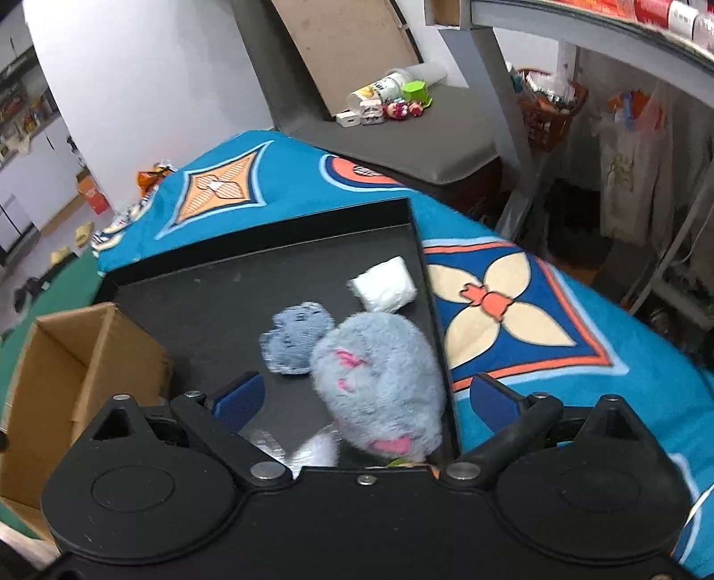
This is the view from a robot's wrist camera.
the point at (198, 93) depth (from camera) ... 1.172 m
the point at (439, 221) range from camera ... 0.330 m
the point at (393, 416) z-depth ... 0.169 m
